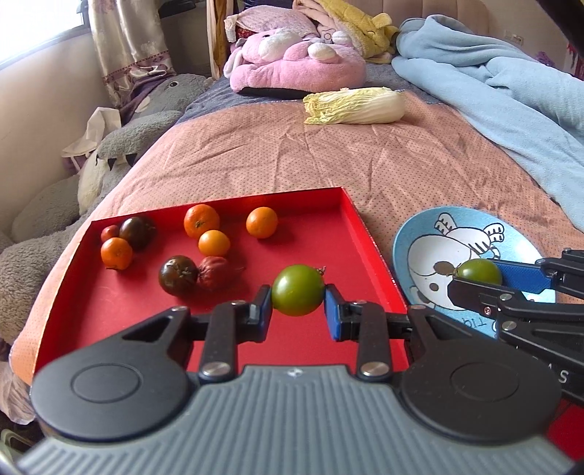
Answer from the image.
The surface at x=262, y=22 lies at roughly 1003 millimetres from the camera.
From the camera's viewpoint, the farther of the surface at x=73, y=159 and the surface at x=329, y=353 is the surface at x=73, y=159.
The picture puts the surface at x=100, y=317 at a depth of 215 millimetres.
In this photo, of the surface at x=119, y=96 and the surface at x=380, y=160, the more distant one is the surface at x=119, y=96.
